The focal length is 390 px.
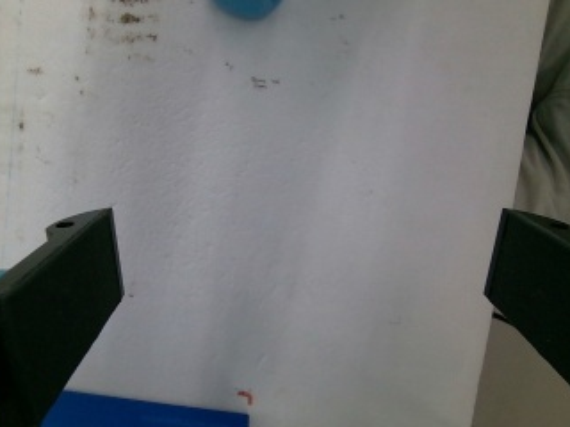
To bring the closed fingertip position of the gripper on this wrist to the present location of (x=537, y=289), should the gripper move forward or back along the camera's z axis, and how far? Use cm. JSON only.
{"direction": "back", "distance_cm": 2.9}

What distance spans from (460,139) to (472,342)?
0.412 ft

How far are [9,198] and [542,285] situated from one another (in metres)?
0.25

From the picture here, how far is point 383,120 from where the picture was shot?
230 mm

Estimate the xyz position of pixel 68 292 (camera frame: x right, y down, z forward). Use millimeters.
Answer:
(-43, 16, 75)

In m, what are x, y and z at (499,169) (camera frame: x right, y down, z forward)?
(0.129, -0.026, 0.238)

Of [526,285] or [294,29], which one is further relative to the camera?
[294,29]

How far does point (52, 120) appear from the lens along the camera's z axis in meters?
0.21

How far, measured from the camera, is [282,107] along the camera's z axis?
0.23 meters

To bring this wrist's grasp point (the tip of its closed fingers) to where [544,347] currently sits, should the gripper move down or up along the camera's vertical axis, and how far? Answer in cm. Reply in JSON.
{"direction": "down", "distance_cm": 2.1}

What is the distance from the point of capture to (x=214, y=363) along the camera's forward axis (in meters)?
0.23

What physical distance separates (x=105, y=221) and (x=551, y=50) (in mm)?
449

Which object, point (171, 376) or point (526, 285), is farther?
point (171, 376)

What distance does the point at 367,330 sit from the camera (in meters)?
0.24

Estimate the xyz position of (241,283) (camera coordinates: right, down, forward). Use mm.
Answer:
(-26, 42, 230)

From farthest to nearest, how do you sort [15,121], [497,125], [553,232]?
[497,125], [15,121], [553,232]

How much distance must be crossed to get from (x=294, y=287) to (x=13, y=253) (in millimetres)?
166

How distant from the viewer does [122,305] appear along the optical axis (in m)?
0.23

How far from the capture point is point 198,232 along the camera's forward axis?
0.23 meters

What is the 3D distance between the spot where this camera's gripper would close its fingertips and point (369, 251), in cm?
13.0

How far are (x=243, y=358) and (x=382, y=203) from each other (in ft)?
0.41

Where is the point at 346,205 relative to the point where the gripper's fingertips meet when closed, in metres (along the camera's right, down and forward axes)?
(0.031, -0.012, 0.118)

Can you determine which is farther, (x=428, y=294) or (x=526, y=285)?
(x=428, y=294)

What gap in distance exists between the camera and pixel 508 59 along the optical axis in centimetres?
23.4

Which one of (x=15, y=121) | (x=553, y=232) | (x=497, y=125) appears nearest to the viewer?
(x=553, y=232)

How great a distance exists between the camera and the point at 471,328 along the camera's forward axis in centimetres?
24.4

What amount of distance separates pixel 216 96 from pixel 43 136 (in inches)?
3.99
